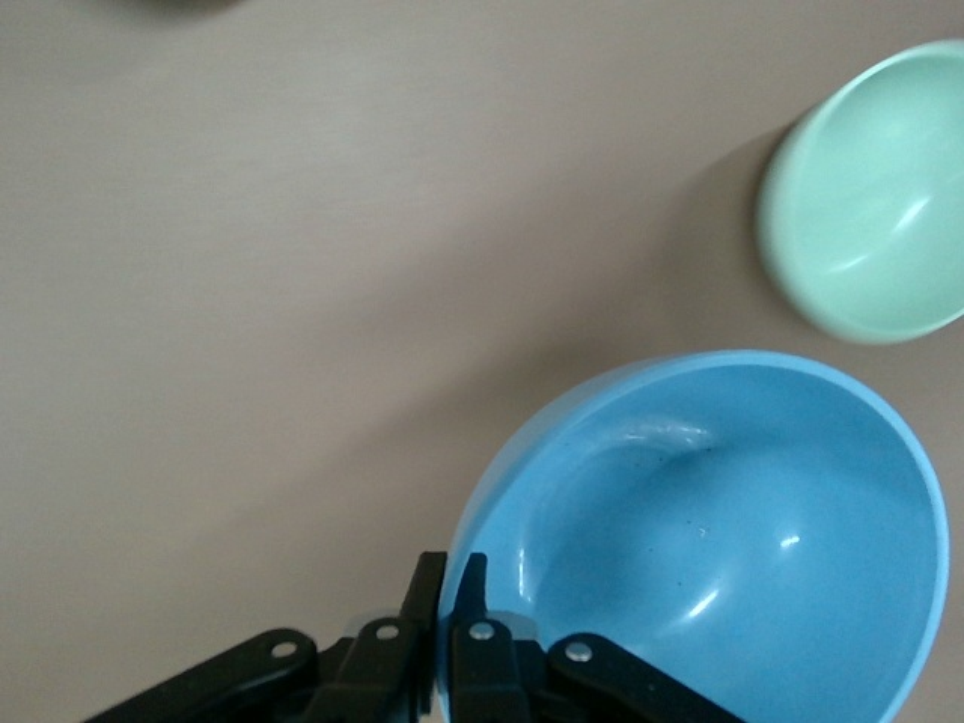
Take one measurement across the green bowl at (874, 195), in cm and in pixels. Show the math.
Actual size: about 12.5 cm
Opposite edges: (860, 76), (860, 341)
Size in the image = 341 - 76 = 265 px
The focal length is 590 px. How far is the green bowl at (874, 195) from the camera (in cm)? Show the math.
Distance from the camera = focal length * actual size / size in the image = 590 * 12.5 / 265 = 27.8 cm
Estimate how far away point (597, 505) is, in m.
0.185
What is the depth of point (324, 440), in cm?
33.4
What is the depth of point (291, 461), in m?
0.336
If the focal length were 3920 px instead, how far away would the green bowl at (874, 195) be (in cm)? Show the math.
Distance from the camera = focal length * actual size / size in the image = 3920 * 12.5 / 265 = 184.9 cm
